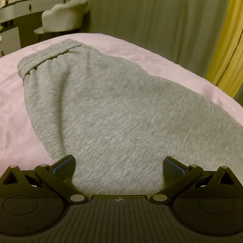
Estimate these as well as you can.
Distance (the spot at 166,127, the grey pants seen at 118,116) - 6.3 cm
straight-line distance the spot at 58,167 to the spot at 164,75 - 30.7 cm
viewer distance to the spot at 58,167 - 9.2 cm
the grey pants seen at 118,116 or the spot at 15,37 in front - the grey pants seen at 118,116
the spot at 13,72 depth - 23.6 cm
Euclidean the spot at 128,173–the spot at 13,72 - 32.2 cm
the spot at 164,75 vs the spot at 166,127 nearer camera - the spot at 166,127
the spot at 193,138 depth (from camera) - 16.5 cm
